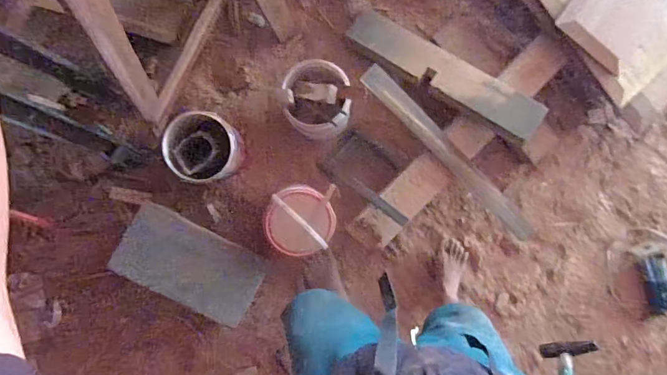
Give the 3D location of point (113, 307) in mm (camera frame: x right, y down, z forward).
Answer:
(-609, 333, 1243)

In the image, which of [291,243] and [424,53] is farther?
[424,53]

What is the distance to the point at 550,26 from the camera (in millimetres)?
1171

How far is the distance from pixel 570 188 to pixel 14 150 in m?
1.54

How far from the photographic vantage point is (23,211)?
1157 millimetres

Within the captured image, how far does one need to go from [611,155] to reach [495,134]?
43.1cm

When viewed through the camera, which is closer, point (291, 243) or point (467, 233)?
point (291, 243)

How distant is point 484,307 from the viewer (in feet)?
4.30

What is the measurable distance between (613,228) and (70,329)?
5.260 ft

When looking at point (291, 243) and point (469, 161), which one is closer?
point (291, 243)

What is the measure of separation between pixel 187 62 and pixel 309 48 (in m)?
0.42

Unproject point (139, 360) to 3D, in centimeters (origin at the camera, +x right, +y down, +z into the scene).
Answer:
(-54.1, 48.3, 124.5)

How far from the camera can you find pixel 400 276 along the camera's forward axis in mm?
1296

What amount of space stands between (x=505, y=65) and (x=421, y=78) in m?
0.23

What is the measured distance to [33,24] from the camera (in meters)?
0.86

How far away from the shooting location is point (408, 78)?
124.4cm

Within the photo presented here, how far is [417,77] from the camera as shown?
1225 millimetres

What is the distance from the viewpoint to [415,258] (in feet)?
4.29

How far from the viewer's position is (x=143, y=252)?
3.767 feet

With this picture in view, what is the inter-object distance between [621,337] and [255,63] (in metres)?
1.38

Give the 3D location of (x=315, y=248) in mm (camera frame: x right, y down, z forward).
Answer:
(-45, 155, 1112)
